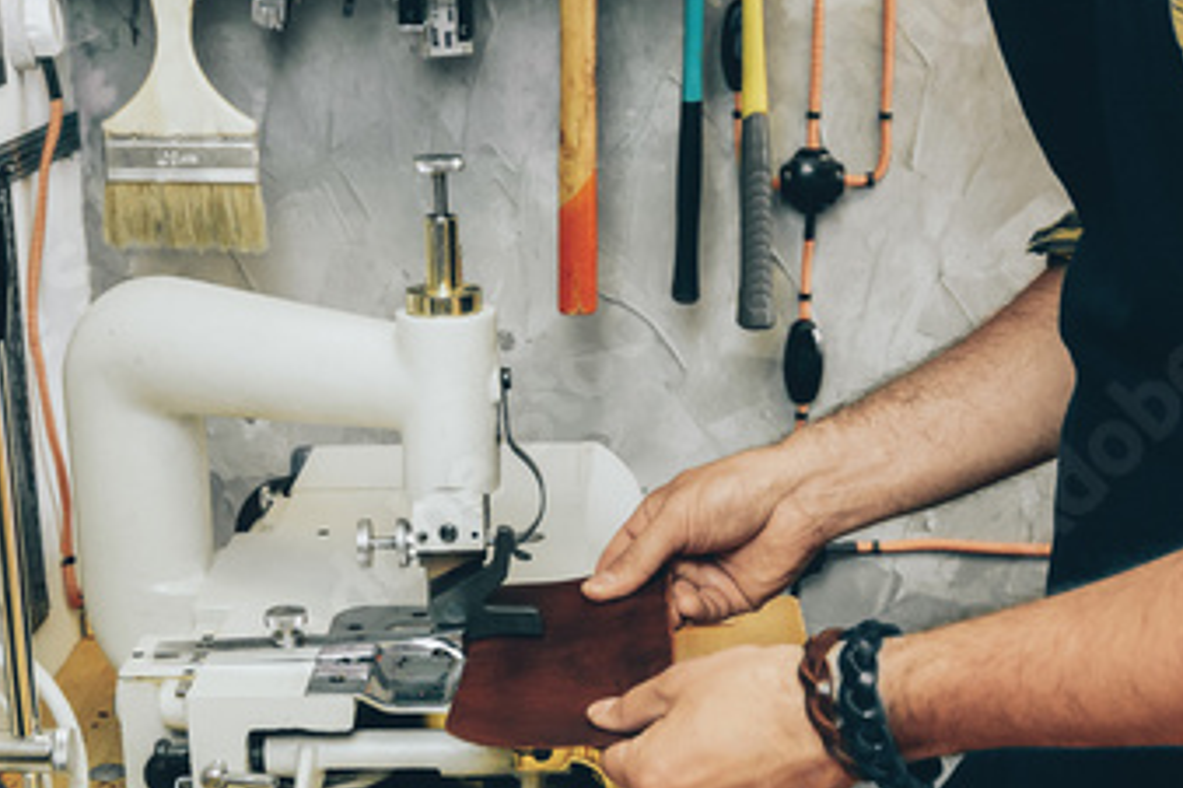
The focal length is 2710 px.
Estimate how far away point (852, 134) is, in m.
1.938
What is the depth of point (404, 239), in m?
1.951
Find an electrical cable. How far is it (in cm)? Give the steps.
Pixel: (40, 348)
Endpoints: (40, 61), (75, 607)
Size in the image = sqrt((75 - 40)^2 + (607 - 61)^2) = 547 px
Actual size ≈ 38.6 cm
Depth = focal length * actual size / size in the image = 2710 * 38.6 / 547 = 191.2 cm
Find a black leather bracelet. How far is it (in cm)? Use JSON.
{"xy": [873, 719], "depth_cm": 126.1}
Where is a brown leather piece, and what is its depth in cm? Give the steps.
Pixel: (558, 667)
Endpoints: (449, 730), (663, 607)
Size in the image = sqrt((663 - 449)^2 + (730 - 607)^2) = 247 px
Actual size ≈ 12.9 cm
Depth = focal length * actual size / size in the image = 2710 * 12.9 / 247 = 141.5 cm
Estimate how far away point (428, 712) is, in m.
1.389
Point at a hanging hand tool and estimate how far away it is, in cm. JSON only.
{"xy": [691, 124], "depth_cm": 186.8}
